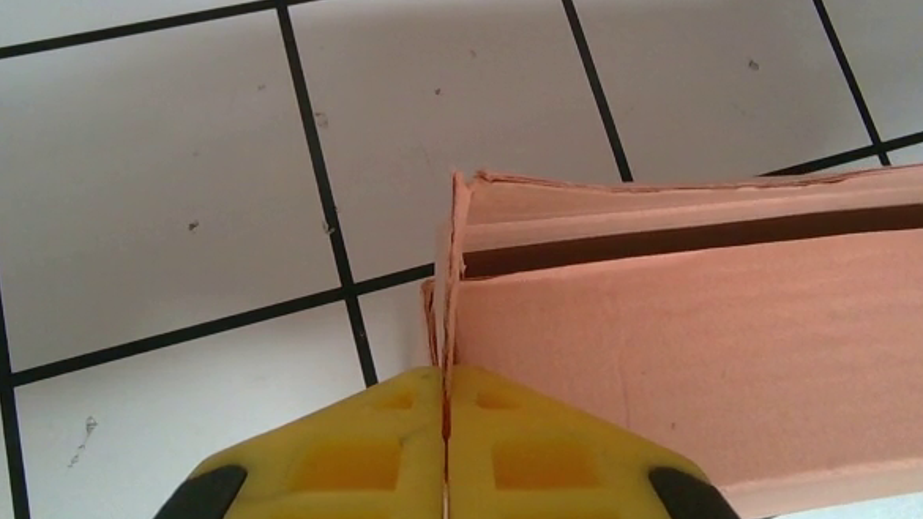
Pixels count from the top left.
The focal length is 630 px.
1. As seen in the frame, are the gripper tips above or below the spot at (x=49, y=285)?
In the frame, the gripper tips are below the spot at (x=49, y=285).
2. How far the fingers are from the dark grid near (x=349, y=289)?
Straight-line range from the fingertips to the dark grid near (x=349, y=289): 0.104 meters.
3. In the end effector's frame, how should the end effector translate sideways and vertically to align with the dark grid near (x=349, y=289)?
The sideways and vertical offset from the gripper's axis to the dark grid near (x=349, y=289) is 0.029 meters to the left and 0.046 meters down.
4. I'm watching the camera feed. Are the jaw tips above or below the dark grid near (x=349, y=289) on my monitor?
The jaw tips appear below the dark grid near (x=349, y=289) in the picture.
